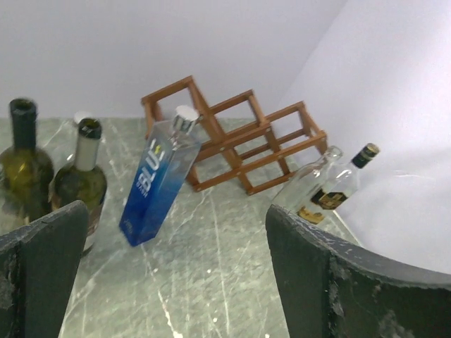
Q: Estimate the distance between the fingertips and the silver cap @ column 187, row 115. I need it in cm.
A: 28.0 cm
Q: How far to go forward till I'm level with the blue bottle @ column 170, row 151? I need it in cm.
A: 21.0 cm
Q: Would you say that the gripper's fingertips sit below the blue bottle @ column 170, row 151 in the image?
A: yes
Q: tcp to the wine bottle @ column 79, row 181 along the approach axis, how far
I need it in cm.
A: 16.5 cm
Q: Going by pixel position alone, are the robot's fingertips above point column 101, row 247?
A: yes
